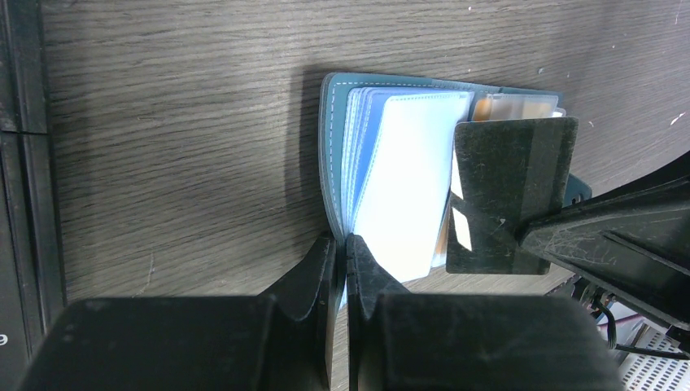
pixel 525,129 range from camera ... 15.9 cm
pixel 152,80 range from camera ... 9.8 cm
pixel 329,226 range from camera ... 15.7 cm
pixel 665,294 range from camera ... 16.7 cm
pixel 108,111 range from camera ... 9.6 cm
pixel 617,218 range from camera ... 16.0 cm
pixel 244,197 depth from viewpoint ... 12.9 cm
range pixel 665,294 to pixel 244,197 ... 20.0 cm
